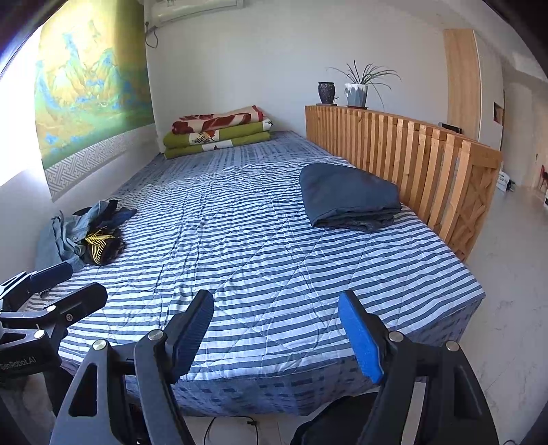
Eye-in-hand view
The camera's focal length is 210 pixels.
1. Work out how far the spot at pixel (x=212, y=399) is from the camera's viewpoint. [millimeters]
~263 mm
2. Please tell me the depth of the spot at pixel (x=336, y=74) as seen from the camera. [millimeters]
~1556 mm
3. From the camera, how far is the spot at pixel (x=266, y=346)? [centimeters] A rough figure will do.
~27 cm
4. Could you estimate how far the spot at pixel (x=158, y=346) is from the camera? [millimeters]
~70 mm
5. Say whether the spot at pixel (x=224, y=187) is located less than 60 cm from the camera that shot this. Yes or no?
No
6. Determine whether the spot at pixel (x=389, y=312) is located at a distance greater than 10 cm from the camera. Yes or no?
Yes
